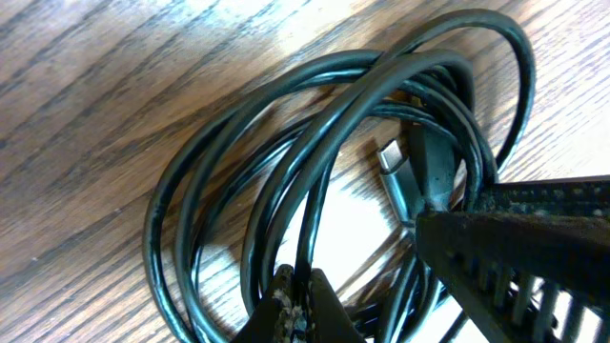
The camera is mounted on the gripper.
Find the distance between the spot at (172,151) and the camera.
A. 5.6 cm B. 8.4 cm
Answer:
B
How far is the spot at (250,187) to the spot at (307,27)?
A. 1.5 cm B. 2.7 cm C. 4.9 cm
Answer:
C
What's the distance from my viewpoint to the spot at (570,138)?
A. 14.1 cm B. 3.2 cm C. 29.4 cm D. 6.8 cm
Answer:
A
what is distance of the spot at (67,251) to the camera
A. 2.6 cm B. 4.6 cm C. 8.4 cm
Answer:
C
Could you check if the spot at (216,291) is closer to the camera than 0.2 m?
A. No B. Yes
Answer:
B
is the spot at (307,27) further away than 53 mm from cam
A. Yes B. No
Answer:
A
